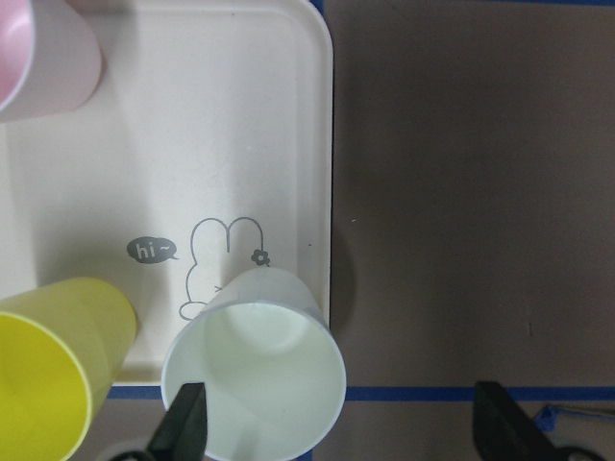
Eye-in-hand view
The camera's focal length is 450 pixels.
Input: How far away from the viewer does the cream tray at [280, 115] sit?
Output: 24.7 centimetres
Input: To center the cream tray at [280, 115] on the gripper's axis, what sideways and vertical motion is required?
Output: left: 3.0 centimetres / up: 11.2 centimetres
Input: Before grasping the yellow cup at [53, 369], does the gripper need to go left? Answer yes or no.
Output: yes
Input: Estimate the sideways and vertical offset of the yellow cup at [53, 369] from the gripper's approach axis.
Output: left: 15.0 centimetres / down: 2.4 centimetres
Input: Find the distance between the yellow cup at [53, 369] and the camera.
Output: 23.7 centimetres
